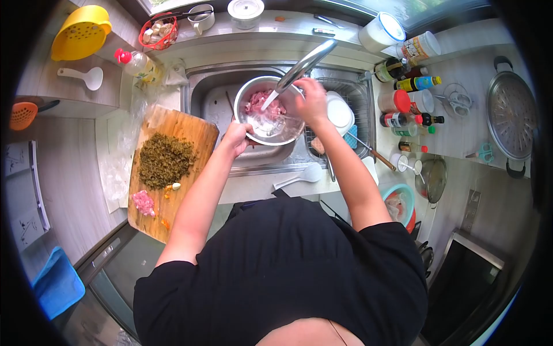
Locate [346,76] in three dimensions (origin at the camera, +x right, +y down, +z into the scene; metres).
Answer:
(0.309, -0.407, 0.647)

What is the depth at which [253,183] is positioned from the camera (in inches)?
25.66

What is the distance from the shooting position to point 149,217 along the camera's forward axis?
0.570 m

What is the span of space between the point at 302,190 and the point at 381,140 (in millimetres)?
443

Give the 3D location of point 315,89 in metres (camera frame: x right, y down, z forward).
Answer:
(0.099, -0.202, 0.402)

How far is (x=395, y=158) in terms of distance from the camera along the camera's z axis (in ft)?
2.247

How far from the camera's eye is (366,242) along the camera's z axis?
24.3 centimetres

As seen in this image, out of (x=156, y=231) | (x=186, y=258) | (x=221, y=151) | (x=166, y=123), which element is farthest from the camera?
(x=156, y=231)

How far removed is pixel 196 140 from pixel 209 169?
0.735 feet

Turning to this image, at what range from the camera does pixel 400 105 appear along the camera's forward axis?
0.548 meters

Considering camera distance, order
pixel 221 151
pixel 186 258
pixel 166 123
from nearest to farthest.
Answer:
pixel 186 258 < pixel 221 151 < pixel 166 123

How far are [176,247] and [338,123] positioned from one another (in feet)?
2.330

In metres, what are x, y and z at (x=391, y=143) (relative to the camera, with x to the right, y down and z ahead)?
(0.567, -0.131, 0.719)

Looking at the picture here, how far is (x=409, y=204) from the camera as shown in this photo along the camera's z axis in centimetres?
68.3

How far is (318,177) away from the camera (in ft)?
2.226

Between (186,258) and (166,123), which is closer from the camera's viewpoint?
(186,258)

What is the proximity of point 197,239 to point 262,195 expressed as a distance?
353 millimetres

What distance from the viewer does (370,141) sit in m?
0.705

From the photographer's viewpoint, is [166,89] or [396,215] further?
[396,215]

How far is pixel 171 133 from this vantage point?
0.531 metres

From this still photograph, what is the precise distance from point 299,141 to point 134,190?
703mm

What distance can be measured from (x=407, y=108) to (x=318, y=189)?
21.08 inches

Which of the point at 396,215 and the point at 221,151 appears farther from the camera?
the point at 396,215
